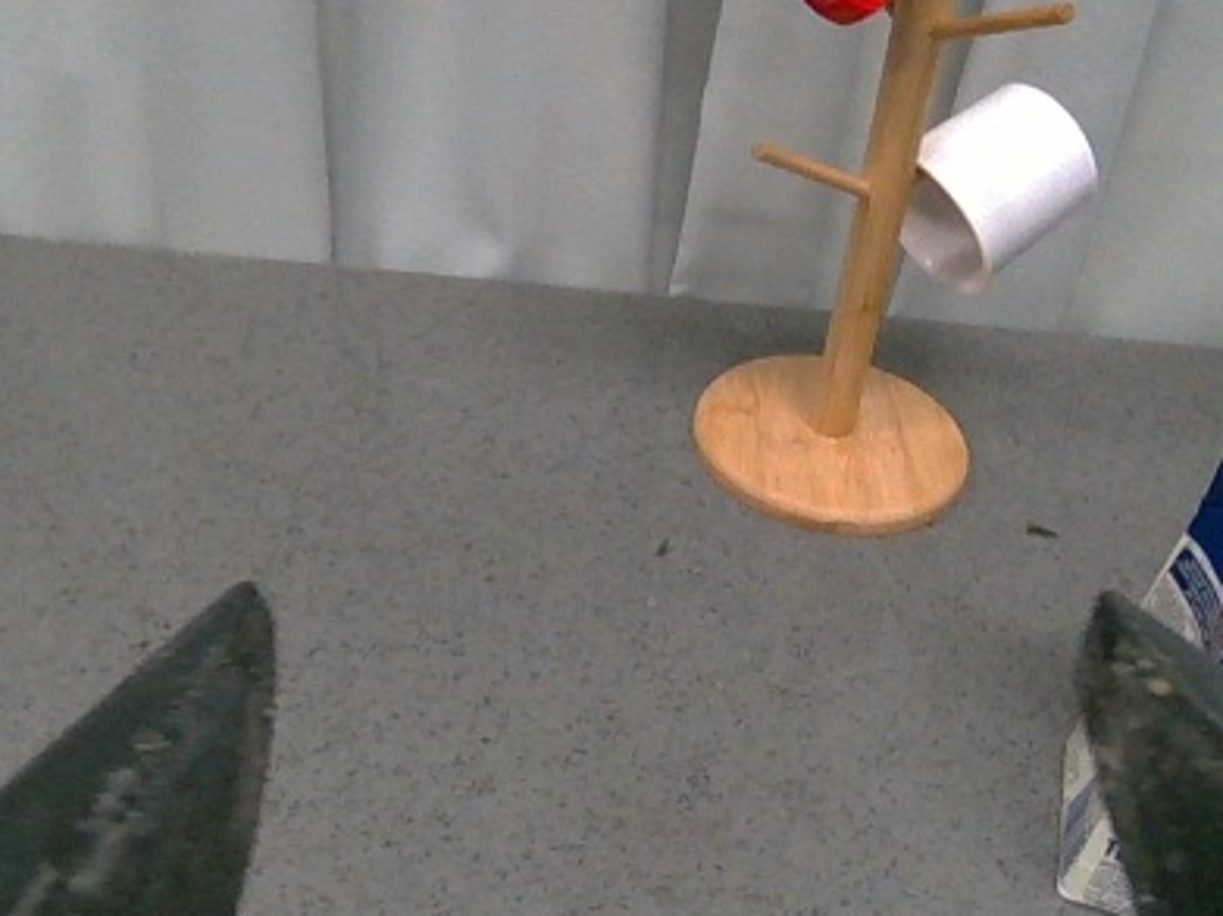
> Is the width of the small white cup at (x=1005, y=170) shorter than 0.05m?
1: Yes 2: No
2
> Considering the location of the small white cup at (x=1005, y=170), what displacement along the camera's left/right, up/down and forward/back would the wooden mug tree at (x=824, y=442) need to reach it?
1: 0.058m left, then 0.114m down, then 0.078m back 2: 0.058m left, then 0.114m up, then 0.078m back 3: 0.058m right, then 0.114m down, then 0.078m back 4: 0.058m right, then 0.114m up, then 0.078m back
4
